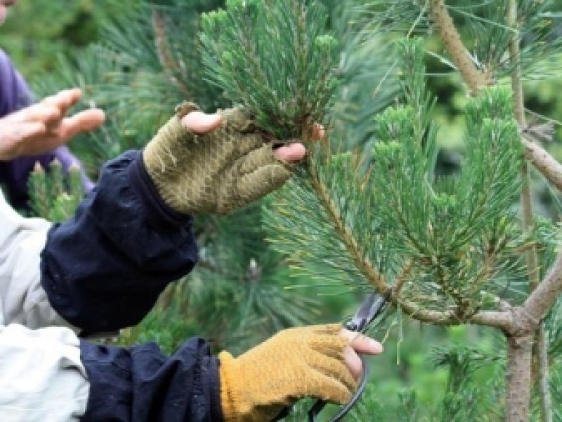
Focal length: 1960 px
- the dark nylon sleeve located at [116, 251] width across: 0.13 metres
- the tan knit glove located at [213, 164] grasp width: 0.09 metres
